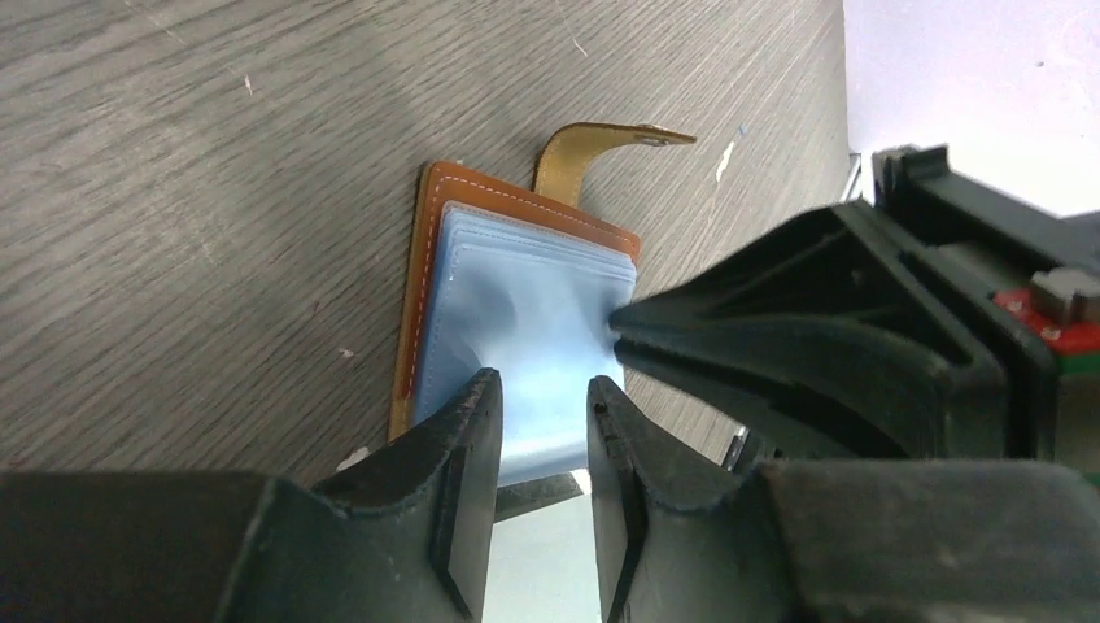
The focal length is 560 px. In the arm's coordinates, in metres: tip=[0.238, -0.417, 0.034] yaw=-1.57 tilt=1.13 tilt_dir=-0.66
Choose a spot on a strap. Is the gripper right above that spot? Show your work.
Strap: at (579, 142)
Where the gripper would land: (540, 382)
Error right in the picture ≈ 0.026 m
Error up in the picture ≈ 0.068 m
Picture right, in the arm's axes = (cos(yaw), sin(yaw)) = (cos(-1.57), sin(-1.57)) = (0.001, -1.000)
Picture up, in the arm's axes = (-sin(yaw), cos(yaw)) = (1.000, 0.001)
Move = error right * picture right + error up * picture up = 0.026 * (0.001, -1.000) + 0.068 * (1.000, 0.001) = (0.068, -0.026) m
Goal = tip + move = (0.238, -0.417) + (0.068, -0.026) = (0.306, -0.443) m
Length of the move = sqrt(0.068^2 + (-0.026)^2) = 0.073 m
Lined up (within 0.02 m)? 0.073 >= 0.02, so no
